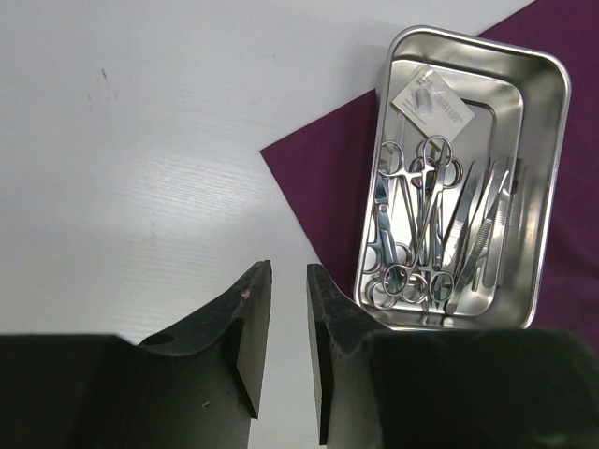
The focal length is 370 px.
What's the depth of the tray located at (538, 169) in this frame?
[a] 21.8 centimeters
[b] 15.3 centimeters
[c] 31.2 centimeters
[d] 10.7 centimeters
c
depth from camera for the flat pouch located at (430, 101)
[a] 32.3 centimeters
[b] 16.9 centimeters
a
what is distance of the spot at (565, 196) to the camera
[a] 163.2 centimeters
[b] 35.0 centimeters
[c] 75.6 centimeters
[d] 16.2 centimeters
b
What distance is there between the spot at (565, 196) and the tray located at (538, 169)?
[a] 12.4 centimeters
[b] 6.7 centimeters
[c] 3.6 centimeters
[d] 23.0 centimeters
b
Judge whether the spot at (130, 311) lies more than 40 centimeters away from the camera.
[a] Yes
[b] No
b
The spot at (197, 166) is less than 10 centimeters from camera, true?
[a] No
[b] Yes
a
